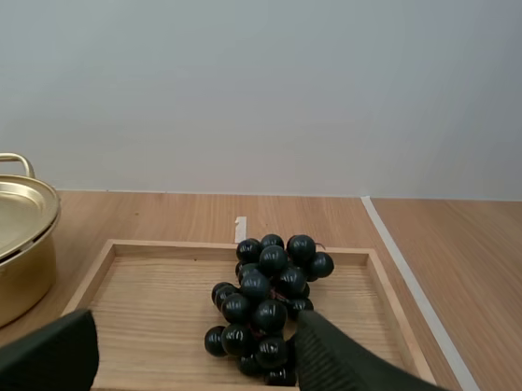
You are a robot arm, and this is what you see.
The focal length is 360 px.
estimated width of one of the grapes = 0.019 m
